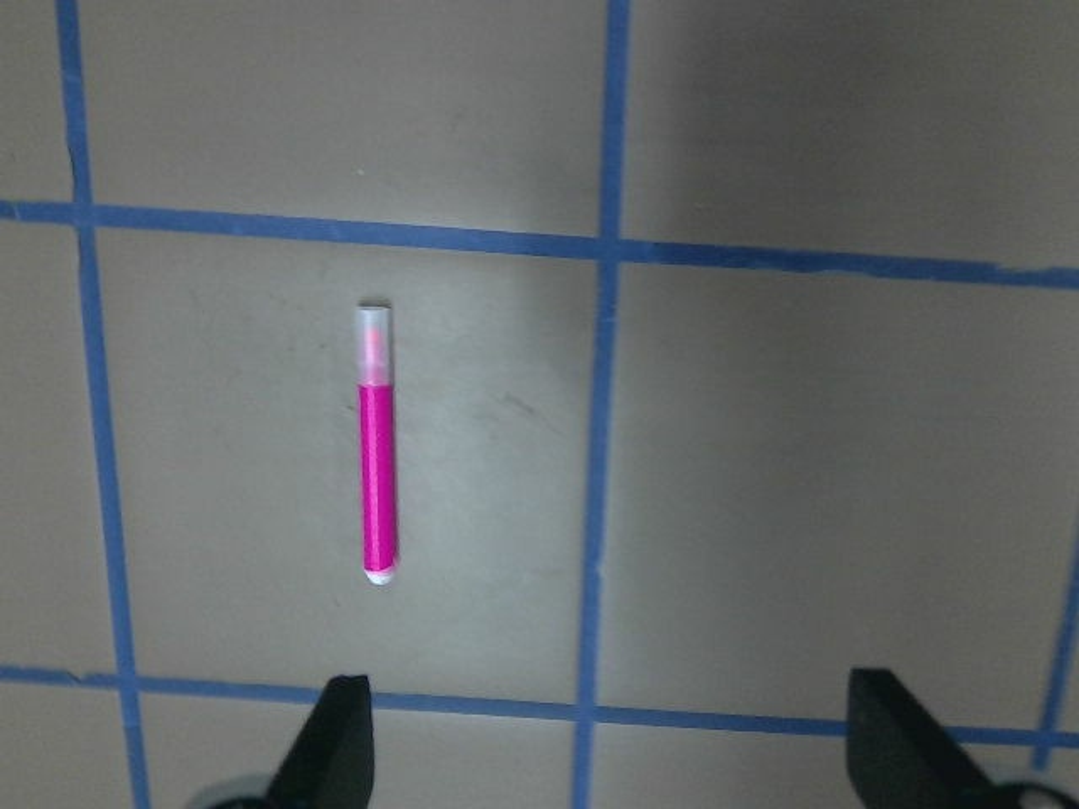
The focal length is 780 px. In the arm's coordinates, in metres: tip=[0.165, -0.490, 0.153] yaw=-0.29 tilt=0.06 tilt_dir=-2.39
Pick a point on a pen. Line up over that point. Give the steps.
Pen: pixel (373, 319)
Where the gripper would land: (587, 449)
Error right in the picture ≈ -0.099 m
Error up in the picture ≈ 0.065 m
Picture right, in the arm's axes = (cos(yaw), sin(yaw)) = (cos(-0.29), sin(-0.29)) = (0.958, -0.286)
Picture up, in the arm's axes = (-sin(yaw), cos(yaw)) = (0.286, 0.958)
Move = error right × picture right + error up × picture up = -0.099 × (0.958, -0.286) + 0.065 × (0.286, 0.958) = (-0.076, 0.091) m
Goal = tip + move = (0.165, -0.490) + (-0.076, 0.091) = (0.089, -0.399) m
Distance to move = √((-0.076)² + 0.091²) = 0.119 m
Already lined up (within 0.02 m)? 0.119 ≥ 0.02, so no
